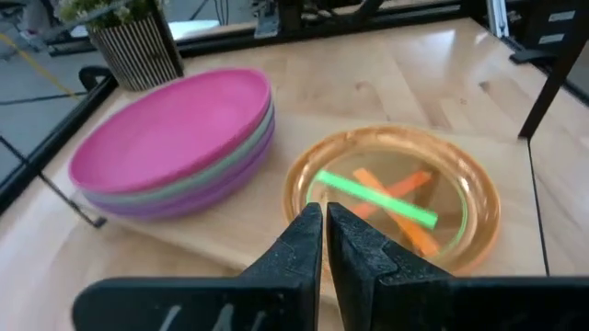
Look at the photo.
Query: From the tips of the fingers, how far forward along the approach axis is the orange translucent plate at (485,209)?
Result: 0.084 m
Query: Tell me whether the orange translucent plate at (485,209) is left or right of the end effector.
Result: right
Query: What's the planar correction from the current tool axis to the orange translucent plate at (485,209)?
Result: right 0.118 m; down 0.040 m
